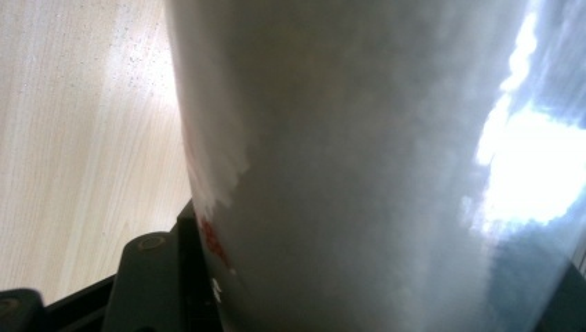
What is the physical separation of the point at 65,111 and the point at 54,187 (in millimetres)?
50

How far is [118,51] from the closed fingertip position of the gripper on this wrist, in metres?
0.180

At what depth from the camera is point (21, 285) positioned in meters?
0.193

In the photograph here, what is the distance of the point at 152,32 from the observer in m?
0.233

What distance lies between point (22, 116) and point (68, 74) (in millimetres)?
35

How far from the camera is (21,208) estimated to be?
0.570 feet

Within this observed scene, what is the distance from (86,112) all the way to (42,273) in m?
0.115

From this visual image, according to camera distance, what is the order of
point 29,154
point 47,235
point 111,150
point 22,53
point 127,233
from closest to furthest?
point 22,53 → point 29,154 → point 47,235 → point 111,150 → point 127,233

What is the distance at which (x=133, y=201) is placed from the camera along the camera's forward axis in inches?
11.25

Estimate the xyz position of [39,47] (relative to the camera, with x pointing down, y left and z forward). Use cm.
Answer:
(-6.1, 13.0, 15.3)

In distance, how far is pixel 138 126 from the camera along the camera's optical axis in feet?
0.839

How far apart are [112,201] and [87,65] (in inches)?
4.67

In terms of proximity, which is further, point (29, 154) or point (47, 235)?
point (47, 235)

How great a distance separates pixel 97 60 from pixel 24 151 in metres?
0.069

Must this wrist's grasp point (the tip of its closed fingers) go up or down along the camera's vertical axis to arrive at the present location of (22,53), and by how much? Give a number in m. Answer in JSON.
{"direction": "up", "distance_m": 0.062}

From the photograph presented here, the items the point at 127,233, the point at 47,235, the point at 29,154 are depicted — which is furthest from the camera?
the point at 127,233

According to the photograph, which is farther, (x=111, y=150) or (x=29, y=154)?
(x=111, y=150)

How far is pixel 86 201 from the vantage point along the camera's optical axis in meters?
0.223

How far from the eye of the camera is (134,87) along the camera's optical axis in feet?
0.769

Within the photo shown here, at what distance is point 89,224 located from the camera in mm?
235

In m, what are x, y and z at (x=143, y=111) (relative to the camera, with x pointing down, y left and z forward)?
(-0.046, 0.127, 0.255)

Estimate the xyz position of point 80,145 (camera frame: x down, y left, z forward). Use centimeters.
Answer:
(-1.3, 14.3, 20.1)

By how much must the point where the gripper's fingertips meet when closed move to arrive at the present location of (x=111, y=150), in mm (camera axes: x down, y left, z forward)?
(-19, 149, 119)

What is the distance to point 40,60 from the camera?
0.156 metres

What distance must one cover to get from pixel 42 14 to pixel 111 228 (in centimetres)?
17.9
